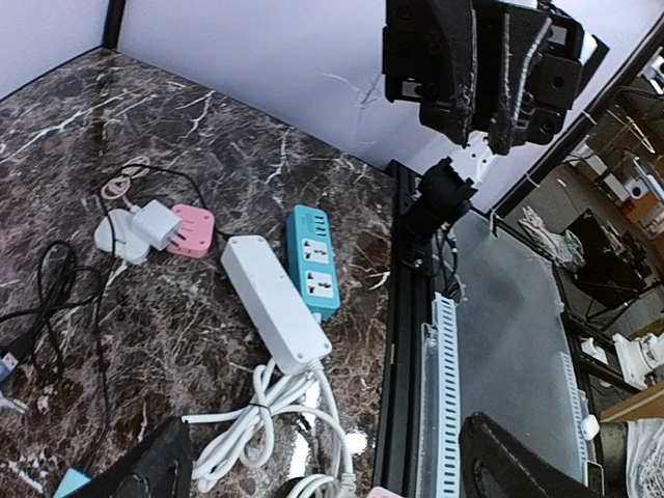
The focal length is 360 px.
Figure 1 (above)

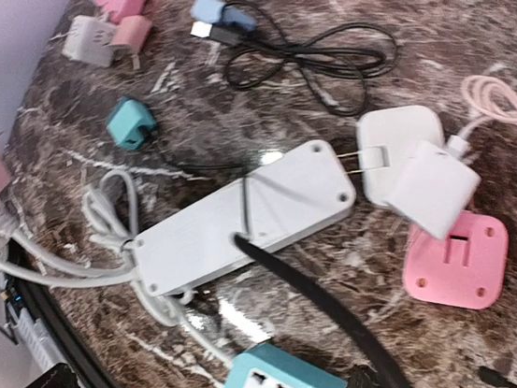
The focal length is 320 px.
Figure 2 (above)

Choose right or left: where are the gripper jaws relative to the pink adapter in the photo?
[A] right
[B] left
B

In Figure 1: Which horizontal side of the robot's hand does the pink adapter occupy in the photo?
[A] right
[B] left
B

